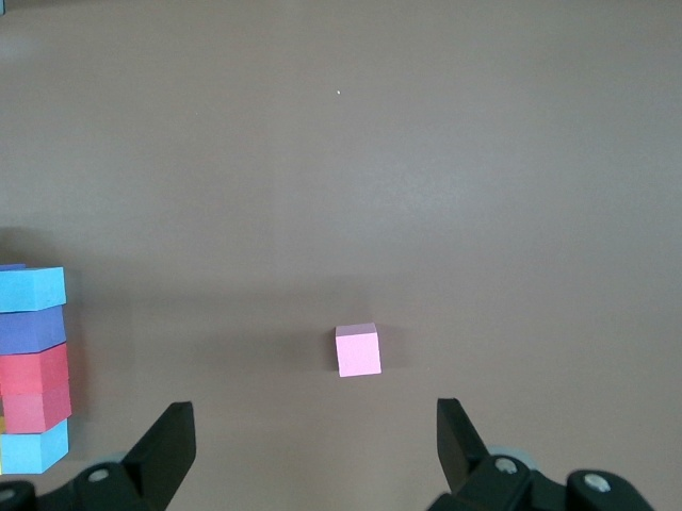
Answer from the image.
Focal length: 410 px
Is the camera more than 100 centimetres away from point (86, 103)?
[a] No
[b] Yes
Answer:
a
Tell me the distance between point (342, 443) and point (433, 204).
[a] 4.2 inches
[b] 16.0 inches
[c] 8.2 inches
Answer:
b
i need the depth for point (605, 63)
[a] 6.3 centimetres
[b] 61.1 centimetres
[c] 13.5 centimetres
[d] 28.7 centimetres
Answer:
b
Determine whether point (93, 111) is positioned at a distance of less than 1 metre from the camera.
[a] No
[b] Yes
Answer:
b
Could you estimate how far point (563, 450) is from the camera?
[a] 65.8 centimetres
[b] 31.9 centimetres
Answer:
a
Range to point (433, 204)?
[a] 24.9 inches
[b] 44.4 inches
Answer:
a
